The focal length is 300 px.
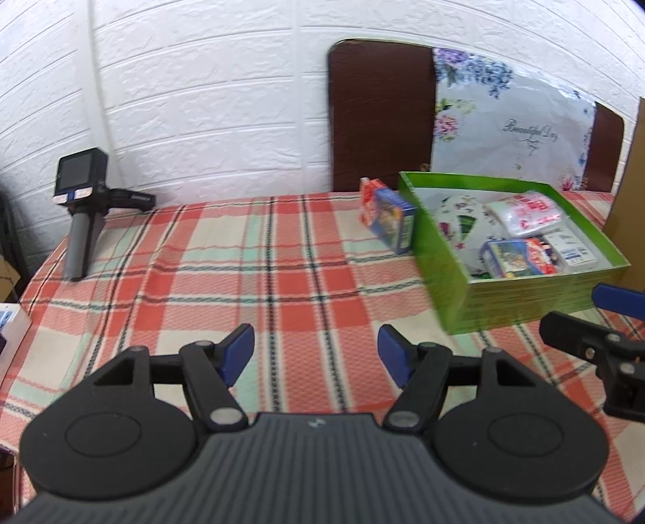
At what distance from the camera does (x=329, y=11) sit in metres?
0.329

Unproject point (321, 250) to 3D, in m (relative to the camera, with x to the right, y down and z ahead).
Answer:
(0.005, -0.015, 0.355)

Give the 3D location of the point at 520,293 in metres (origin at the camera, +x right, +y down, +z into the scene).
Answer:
(0.178, 0.026, 0.218)

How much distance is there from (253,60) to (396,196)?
0.294 m

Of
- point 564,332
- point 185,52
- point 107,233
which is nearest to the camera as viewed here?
point 564,332

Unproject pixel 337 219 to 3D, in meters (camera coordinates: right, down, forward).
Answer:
(0.028, -0.061, 0.414)

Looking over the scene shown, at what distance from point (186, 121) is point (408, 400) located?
19.18 inches

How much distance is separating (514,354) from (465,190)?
0.812ft

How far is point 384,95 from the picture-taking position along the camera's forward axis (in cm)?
40.2

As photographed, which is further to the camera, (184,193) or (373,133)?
(184,193)

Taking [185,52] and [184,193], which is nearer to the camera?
[185,52]

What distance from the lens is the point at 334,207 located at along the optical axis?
443 millimetres

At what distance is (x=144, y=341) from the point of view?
249mm

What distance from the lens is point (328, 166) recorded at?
1.592 ft

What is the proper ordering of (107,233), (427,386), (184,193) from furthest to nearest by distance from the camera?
(184,193), (107,233), (427,386)

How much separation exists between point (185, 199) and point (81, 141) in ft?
0.800

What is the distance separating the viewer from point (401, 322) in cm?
26.5

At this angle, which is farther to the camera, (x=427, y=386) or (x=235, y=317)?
(x=235, y=317)

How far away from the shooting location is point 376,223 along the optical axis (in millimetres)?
370

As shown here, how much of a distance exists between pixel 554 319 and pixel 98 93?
2.029 ft

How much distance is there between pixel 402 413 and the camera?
6.1 cm

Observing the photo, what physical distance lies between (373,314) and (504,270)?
0.453 ft

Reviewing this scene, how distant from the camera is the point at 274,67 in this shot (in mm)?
377
